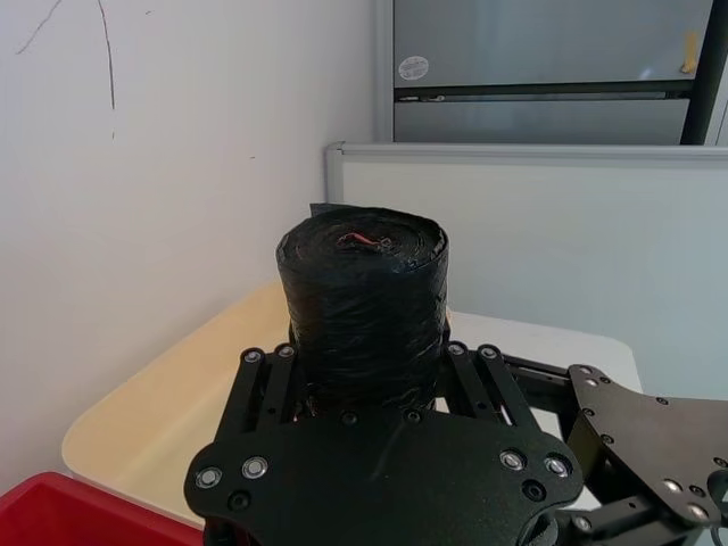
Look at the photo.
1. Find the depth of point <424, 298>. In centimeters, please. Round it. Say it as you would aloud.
Fourteen centimetres
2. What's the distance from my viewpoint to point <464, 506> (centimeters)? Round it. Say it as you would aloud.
Ten centimetres
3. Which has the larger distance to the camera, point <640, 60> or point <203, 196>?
Point <640, 60>
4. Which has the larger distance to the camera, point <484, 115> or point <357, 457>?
Point <484, 115>
